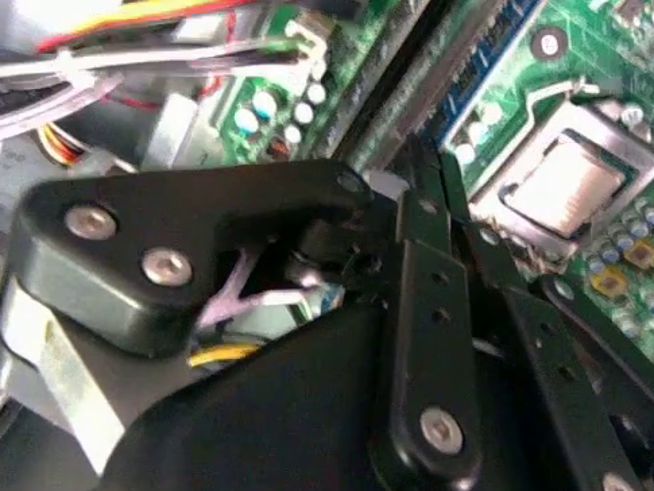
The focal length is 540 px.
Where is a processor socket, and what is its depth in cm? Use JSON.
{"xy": [572, 170], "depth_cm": 19.0}
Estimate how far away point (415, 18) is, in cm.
15.8
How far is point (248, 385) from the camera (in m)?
0.067
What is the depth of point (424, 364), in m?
0.074
